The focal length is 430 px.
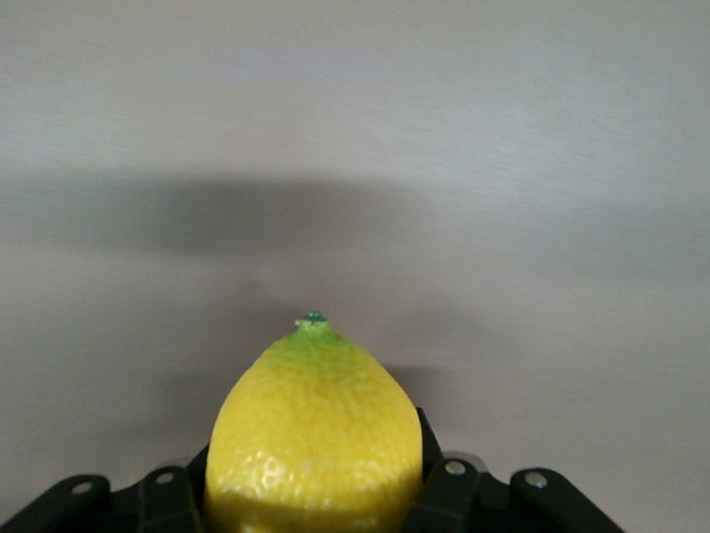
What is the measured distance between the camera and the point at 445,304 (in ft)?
0.59

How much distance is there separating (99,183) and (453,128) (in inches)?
5.74

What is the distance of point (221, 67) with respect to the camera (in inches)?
6.56

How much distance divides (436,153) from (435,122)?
0.039 feet

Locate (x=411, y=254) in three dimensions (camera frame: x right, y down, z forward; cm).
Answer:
(2.2, -0.6, 17.8)

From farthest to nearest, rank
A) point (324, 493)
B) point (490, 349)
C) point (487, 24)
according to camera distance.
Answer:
point (490, 349) → point (487, 24) → point (324, 493)

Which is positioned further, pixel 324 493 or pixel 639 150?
pixel 639 150

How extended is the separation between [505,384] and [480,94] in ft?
0.40

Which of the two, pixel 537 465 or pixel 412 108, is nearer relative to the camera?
pixel 412 108

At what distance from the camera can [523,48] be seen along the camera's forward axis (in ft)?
0.53

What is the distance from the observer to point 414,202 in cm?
17.4

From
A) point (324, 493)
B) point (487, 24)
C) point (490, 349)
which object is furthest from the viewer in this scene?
point (490, 349)

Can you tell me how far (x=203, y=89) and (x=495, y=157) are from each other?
118 millimetres

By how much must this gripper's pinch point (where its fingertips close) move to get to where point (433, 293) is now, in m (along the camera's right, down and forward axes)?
(0.042, -0.049, 0.016)

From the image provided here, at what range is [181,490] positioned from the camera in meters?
0.10

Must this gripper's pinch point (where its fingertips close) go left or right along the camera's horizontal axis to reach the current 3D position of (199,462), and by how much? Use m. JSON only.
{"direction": "left", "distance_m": 0.033}

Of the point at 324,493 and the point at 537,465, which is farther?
the point at 537,465

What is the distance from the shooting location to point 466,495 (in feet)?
0.33

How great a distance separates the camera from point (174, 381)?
7.50 inches

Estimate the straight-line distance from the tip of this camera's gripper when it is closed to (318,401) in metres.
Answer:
0.07

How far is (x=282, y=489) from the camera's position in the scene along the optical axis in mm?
91

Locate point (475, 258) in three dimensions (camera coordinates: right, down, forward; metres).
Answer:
(0.048, -0.004, 0.177)

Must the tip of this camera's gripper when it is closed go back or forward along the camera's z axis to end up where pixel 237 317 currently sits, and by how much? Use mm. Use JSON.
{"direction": "forward", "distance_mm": 21}

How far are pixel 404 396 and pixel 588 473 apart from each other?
12.9cm

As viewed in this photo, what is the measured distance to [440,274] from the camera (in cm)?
17.9

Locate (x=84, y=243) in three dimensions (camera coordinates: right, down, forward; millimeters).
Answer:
(-116, -10, 181)

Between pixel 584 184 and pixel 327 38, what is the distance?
0.381 ft
